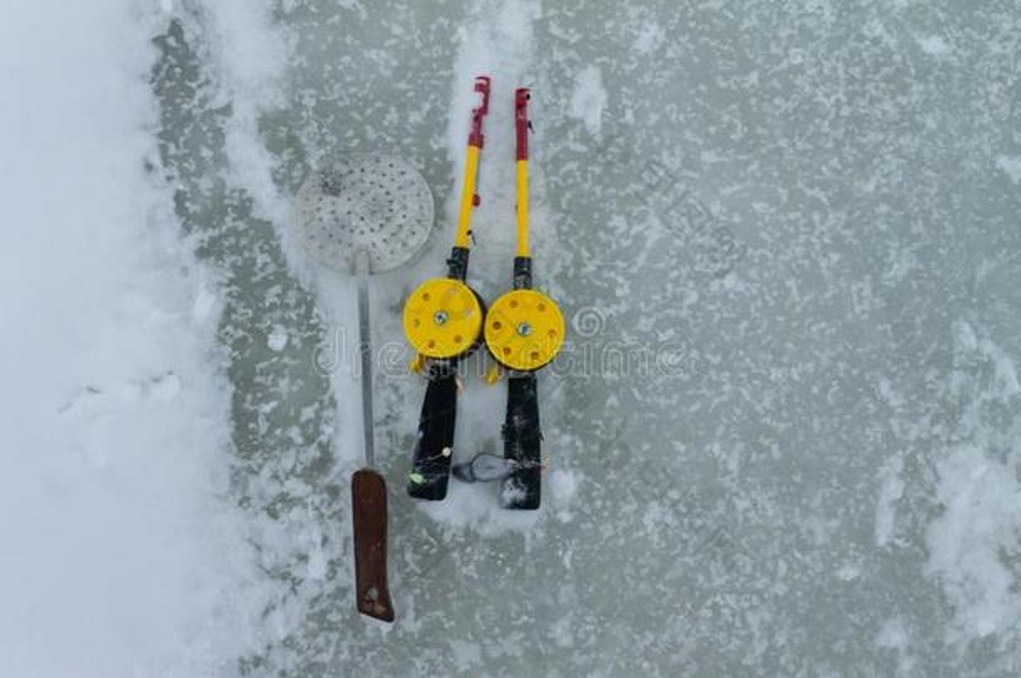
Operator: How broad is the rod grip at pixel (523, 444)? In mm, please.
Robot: ~30 millimeters
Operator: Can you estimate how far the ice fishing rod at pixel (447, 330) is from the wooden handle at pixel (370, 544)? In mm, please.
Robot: ~191 millimeters
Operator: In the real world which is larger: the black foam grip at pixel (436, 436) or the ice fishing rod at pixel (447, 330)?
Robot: the ice fishing rod
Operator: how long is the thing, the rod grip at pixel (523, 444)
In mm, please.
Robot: ~113 millimeters
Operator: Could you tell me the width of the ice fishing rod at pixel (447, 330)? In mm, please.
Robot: ~62 millimeters
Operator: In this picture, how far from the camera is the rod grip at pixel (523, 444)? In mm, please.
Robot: ~873 millimeters
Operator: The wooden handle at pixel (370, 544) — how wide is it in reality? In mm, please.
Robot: ~25 millimeters
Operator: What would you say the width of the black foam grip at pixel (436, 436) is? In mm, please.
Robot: ~28 millimeters
